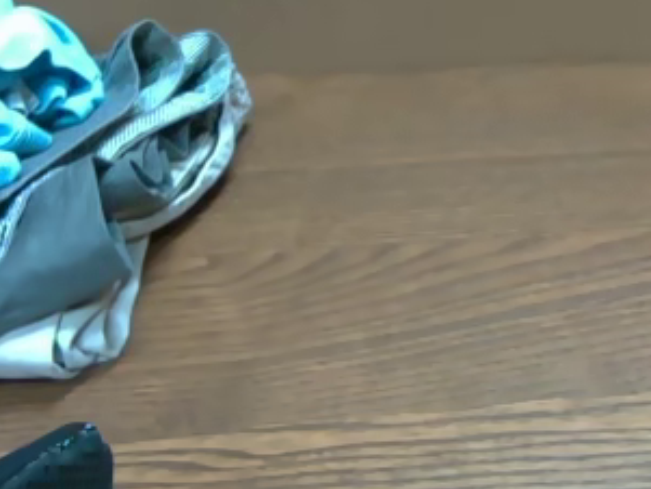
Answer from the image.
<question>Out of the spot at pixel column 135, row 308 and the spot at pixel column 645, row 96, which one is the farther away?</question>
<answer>the spot at pixel column 645, row 96</answer>
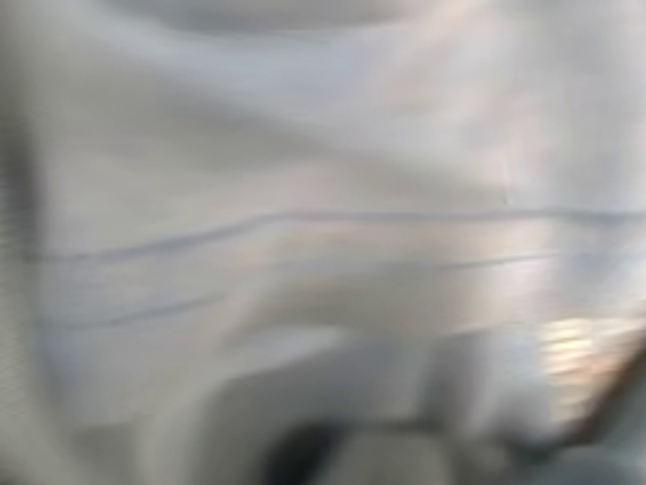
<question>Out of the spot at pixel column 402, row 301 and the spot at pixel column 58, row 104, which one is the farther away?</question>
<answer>the spot at pixel column 402, row 301</answer>
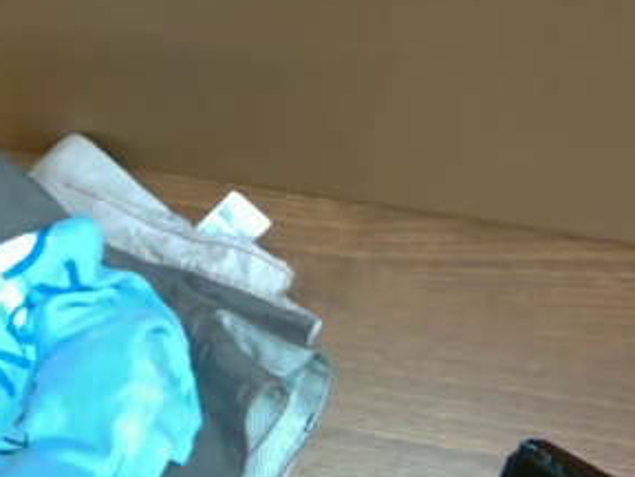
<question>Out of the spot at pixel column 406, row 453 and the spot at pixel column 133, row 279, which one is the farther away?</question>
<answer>the spot at pixel column 406, row 453</answer>
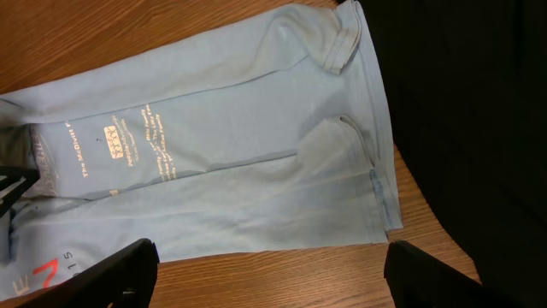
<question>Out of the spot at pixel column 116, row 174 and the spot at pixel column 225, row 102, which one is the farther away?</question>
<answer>the spot at pixel column 116, row 174</answer>
